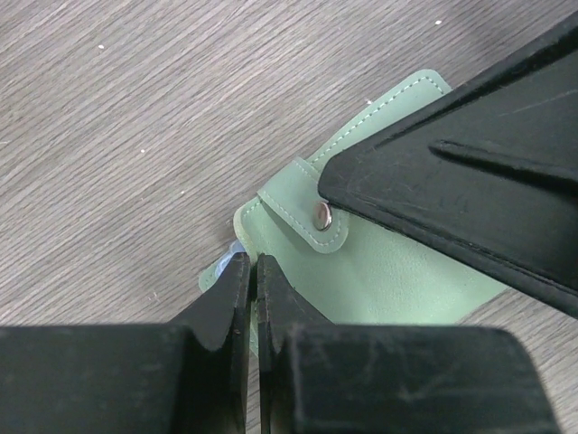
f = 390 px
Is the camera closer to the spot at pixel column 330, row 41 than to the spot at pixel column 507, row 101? No.
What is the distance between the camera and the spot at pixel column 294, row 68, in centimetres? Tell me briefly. About 16.9 centimetres from the camera.
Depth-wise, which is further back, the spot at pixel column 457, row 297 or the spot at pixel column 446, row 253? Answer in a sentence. The spot at pixel column 457, row 297, it's more distant.
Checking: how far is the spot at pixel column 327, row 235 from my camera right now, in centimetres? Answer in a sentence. That's 15.0 centimetres.
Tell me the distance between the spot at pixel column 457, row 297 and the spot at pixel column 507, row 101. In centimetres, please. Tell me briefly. Looks like 7.9 centimetres.
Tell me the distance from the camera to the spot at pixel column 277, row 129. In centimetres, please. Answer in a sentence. It's roughly 16.7 centimetres from the lens.
